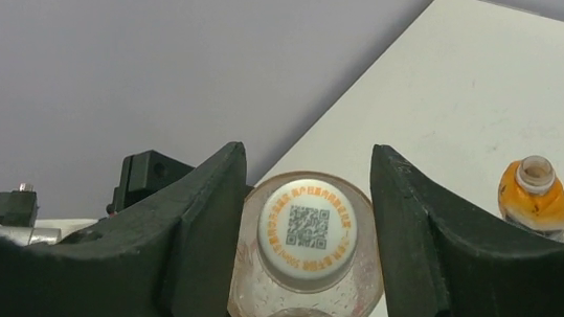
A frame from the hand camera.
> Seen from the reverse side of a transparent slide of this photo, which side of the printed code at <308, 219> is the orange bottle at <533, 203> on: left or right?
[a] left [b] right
[a] left
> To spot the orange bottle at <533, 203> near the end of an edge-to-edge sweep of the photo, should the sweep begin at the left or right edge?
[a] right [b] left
[b] left
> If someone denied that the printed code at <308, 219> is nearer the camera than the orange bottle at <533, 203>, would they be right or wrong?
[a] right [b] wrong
[b] wrong
